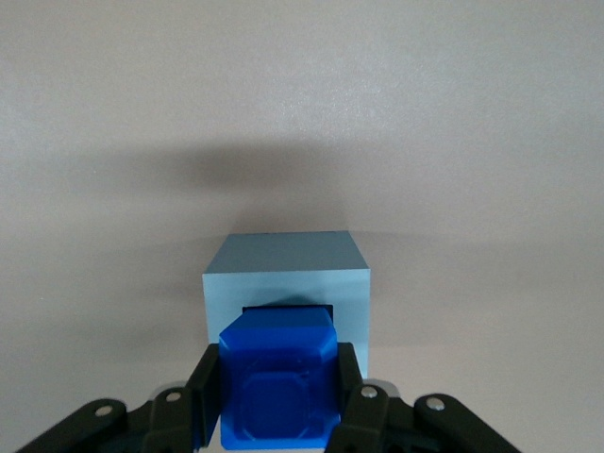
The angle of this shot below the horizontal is 76°.
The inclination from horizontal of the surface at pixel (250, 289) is 1°.
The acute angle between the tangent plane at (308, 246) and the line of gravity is 0°.
